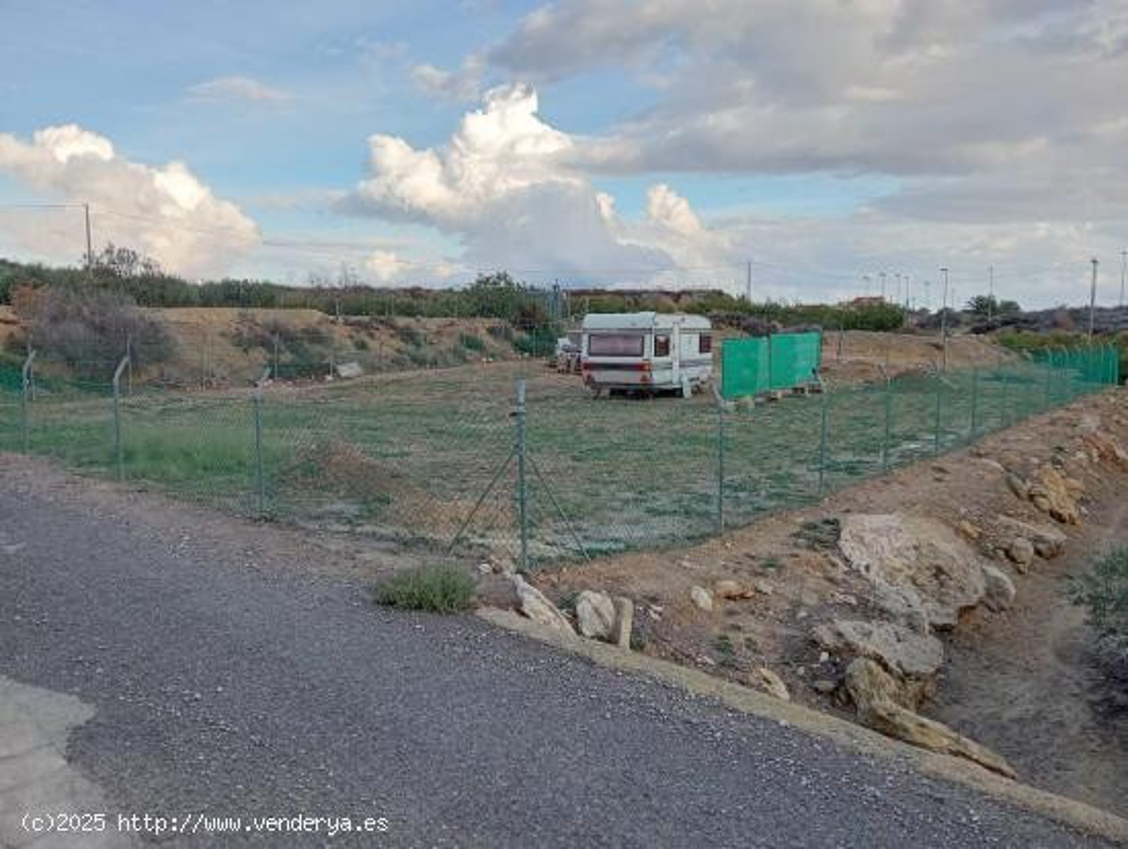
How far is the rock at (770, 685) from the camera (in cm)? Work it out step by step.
Edges: (751, 674), (790, 696)
Real size ≈ 36.9 cm
Size in the image = sqrt((790 - 751)^2 + (696 - 674)^2) = 45 px
Focal length ≈ 1170 px
Distance = focal length * real size / size in the image = 1170 * 36.9 / 45 = 959.4 cm
